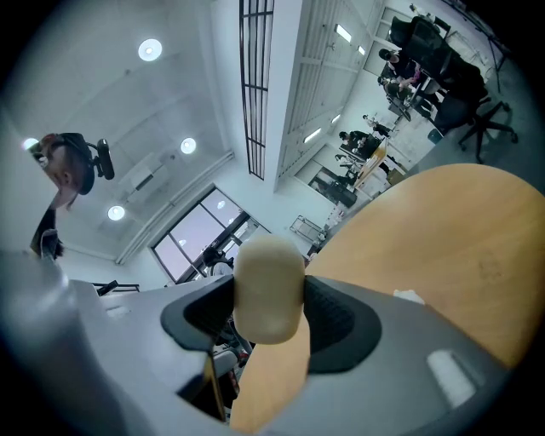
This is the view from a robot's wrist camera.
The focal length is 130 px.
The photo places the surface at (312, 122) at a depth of 3.30 metres.
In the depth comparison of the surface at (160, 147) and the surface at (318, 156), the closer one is the surface at (160, 147).
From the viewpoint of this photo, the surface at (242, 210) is 4.15 metres away.
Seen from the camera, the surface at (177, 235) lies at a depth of 3.68 metres.
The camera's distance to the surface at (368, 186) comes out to 2.91 metres.
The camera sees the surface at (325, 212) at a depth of 4.00 metres.
